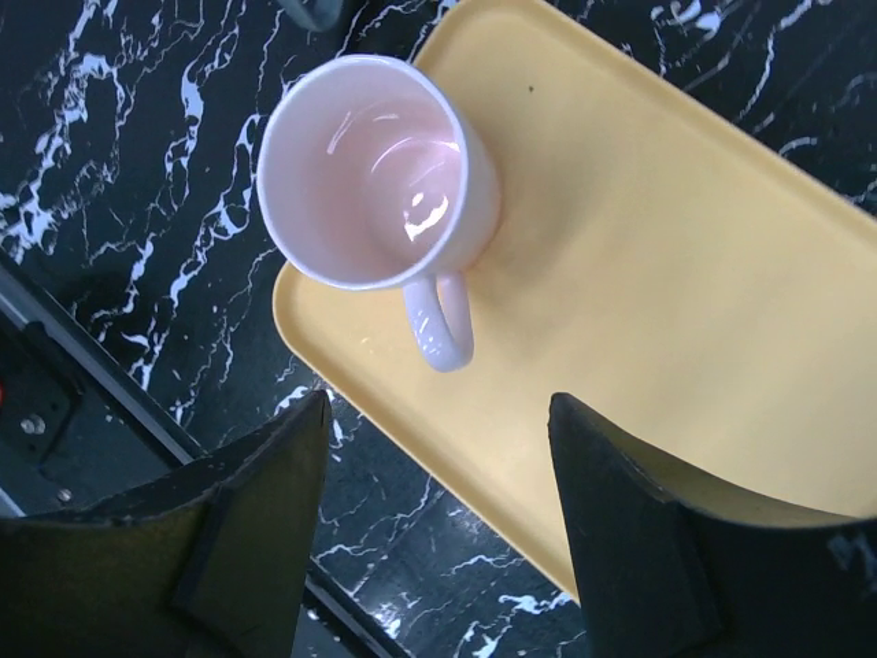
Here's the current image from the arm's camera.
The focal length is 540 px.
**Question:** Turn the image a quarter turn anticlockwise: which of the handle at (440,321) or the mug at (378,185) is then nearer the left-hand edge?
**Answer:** the mug

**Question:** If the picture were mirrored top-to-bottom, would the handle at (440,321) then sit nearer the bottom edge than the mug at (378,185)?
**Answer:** no

